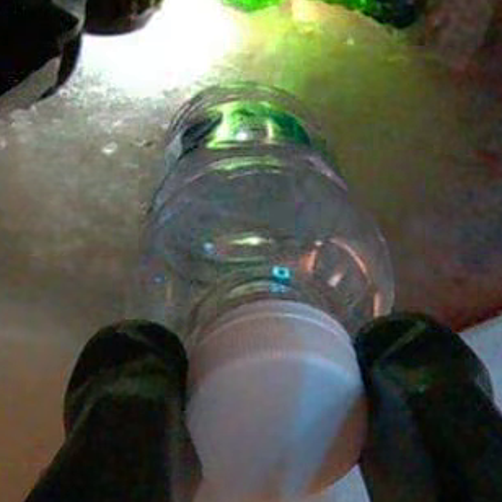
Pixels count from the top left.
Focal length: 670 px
Judging by the image, how wide do you think the white cap is?
Answer: 2.3 cm
